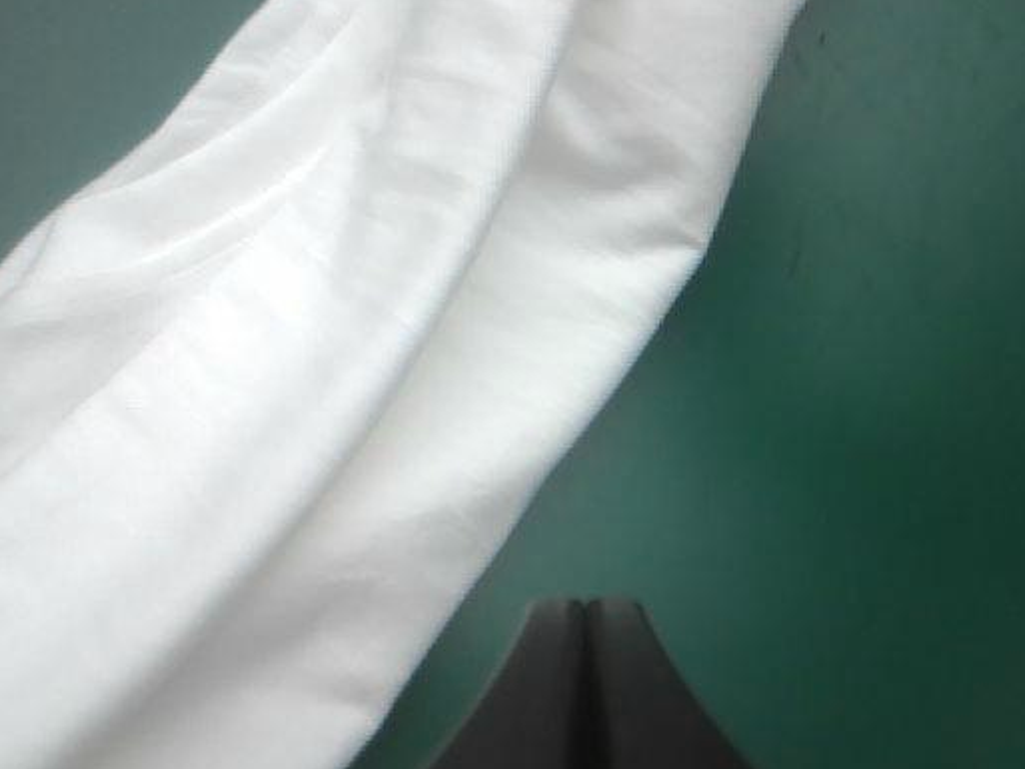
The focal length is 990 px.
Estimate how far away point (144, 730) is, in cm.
23.5
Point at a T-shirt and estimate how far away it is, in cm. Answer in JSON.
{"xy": [252, 422], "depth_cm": 25.1}
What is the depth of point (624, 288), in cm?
29.0
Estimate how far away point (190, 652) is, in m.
0.240
